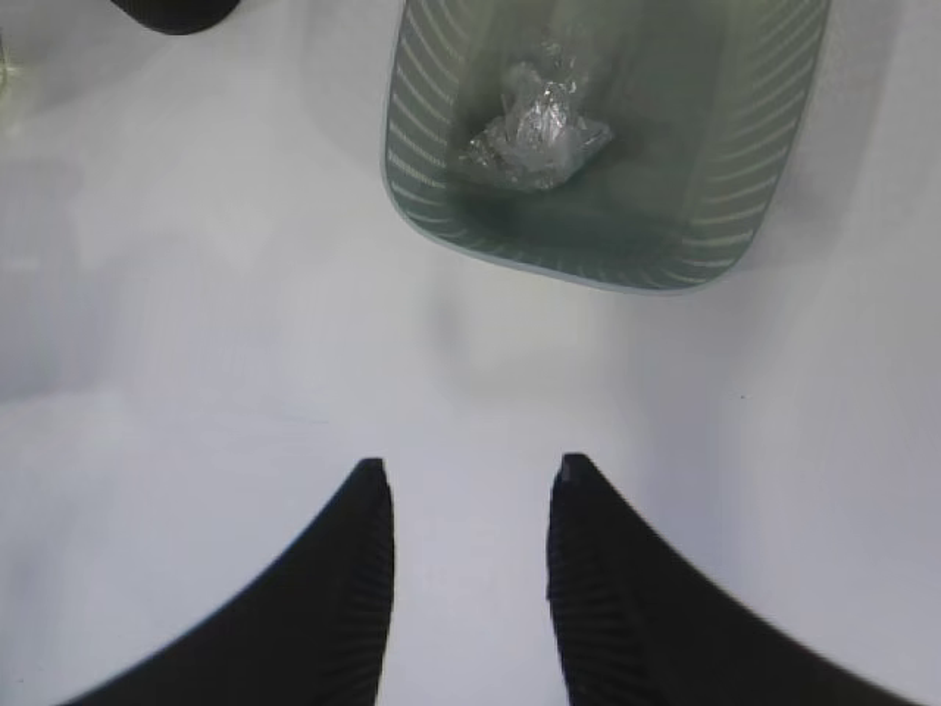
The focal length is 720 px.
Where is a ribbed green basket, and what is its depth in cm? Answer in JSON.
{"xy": [443, 193], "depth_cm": 35.5}
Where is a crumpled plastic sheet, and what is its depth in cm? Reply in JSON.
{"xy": [537, 124], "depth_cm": 32.8}
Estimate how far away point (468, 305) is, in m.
0.37
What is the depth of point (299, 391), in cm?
37.6
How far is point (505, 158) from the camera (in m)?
0.34
